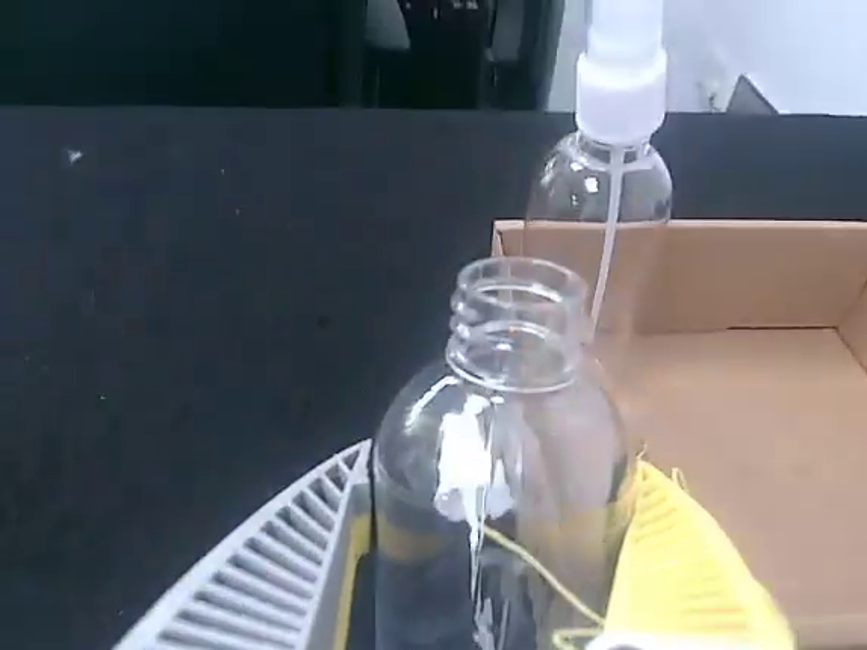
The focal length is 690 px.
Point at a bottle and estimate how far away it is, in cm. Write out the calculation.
Position in the image: (503, 510)
Edge pixels: (374, 491), (627, 491)
Size in the image = 627 - 374 = 253 px
Real size: about 4.0 cm
Depth = focal length * real size / size in the image = 690 * 4.0 / 253 = 10.9 cm
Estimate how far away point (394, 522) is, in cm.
10.8
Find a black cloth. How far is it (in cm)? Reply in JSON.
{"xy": [227, 280], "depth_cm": 29.4}
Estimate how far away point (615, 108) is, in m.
0.147
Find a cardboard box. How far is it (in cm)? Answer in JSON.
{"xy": [789, 359], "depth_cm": 27.6}
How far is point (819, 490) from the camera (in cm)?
23.3
